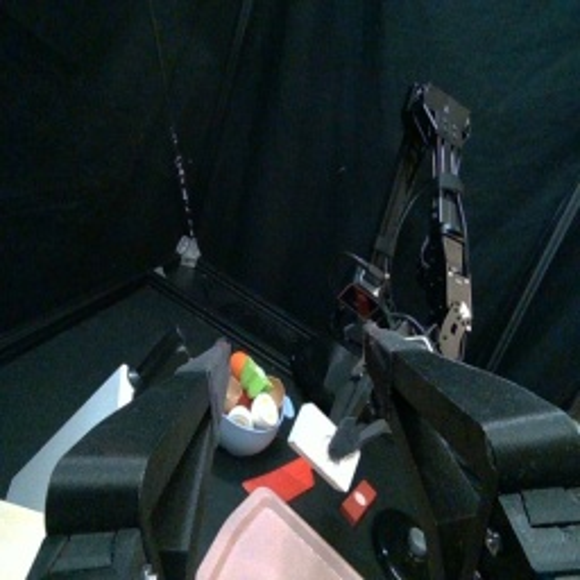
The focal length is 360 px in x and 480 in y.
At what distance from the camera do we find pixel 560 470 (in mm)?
71

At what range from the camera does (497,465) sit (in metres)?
0.07

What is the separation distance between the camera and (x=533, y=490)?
0.07 m

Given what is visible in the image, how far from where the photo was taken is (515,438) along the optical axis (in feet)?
0.23

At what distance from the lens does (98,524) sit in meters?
0.07

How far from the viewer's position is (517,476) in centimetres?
7.1

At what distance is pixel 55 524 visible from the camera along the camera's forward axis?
6.8 cm

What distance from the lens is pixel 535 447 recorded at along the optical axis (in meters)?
0.07
